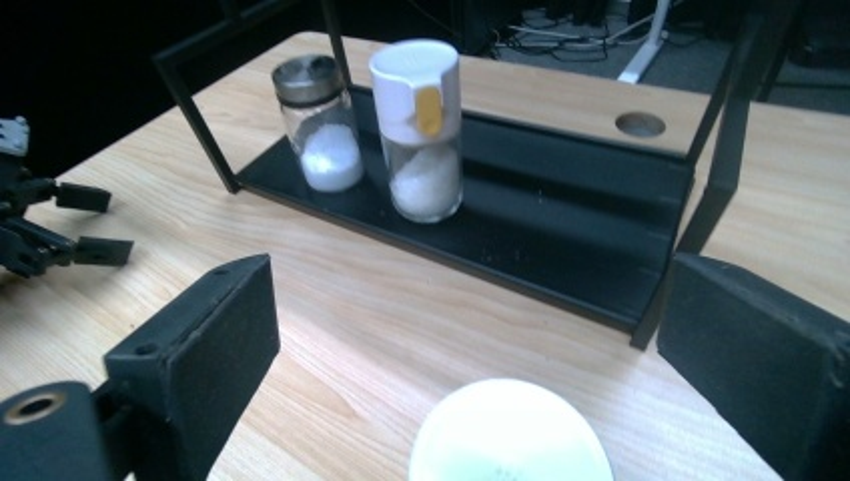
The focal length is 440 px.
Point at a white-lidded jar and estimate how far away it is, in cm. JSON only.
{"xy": [423, 133], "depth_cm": 28.2}
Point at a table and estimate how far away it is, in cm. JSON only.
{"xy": [349, 301], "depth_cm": 33.4}
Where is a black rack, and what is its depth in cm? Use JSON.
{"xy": [562, 249], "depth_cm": 33.1}
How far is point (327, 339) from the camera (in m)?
0.313
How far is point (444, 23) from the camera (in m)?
1.722
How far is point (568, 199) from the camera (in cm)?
36.9
